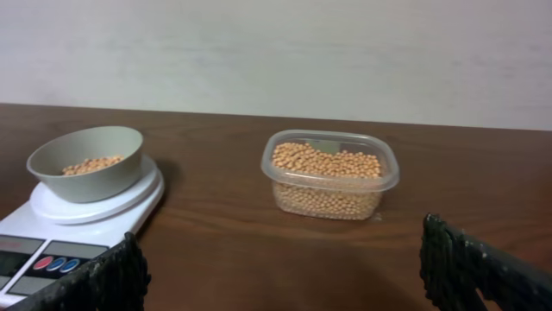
fingertip plane to the bowl near x=95, y=142: 281 millimetres.
end effector tip to the scale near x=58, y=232 distance: 316 millimetres.
the bowl near x=95, y=142 sideways correction: Left by 247 millimetres.
